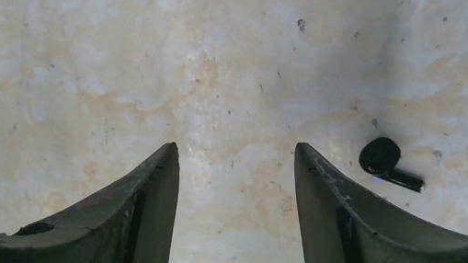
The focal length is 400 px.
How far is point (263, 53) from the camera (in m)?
0.196
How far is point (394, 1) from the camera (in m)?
0.168
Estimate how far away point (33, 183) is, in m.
0.287
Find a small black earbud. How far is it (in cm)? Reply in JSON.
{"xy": [381, 153], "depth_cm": 18.2}
